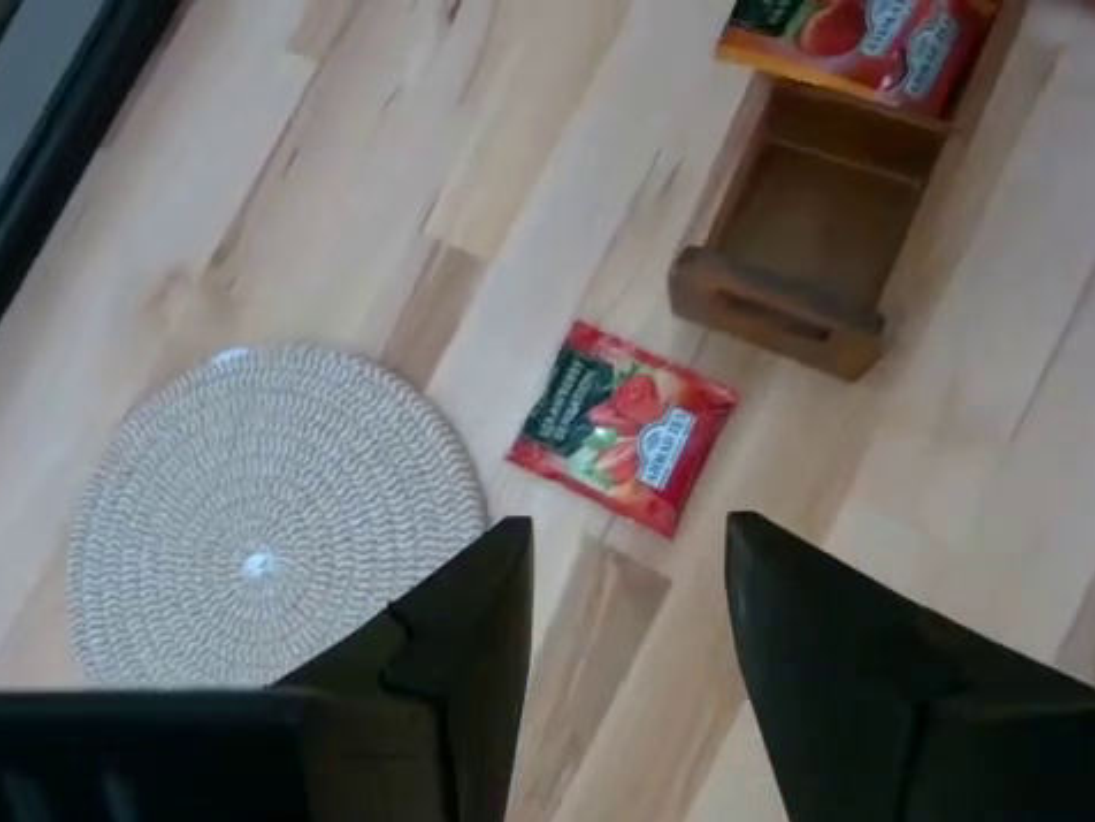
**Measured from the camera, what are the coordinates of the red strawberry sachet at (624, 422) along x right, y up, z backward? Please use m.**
(0.024, 0.000, -0.302)

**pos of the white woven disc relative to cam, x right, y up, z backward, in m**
(-0.123, -0.033, -0.322)

